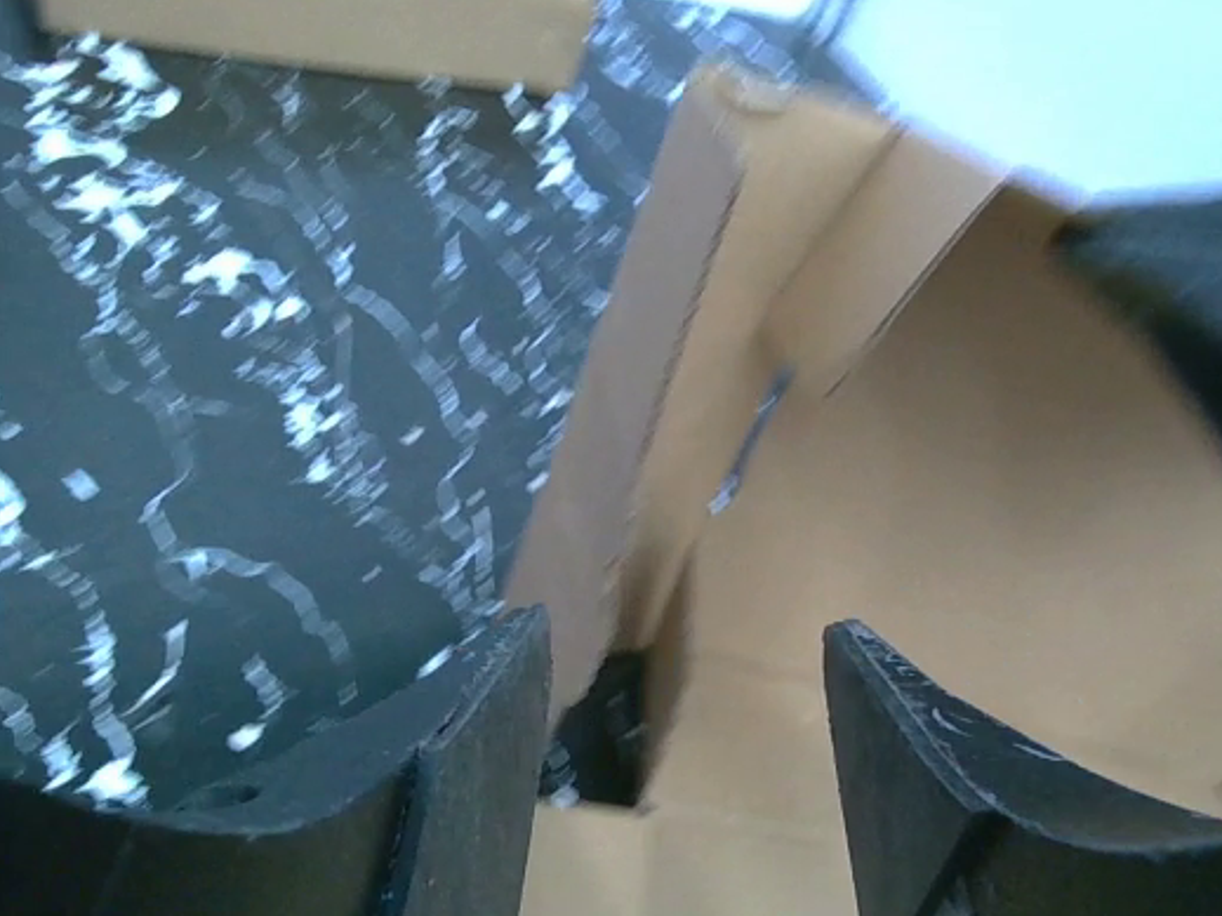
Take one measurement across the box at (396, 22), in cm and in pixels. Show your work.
True size ≈ 25.9 cm
Opposite edges: (41, 22), (589, 22)
Apparent size = 589 - 41 = 548 px
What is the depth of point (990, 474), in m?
0.283
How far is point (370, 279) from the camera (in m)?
0.376
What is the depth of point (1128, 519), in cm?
29.7
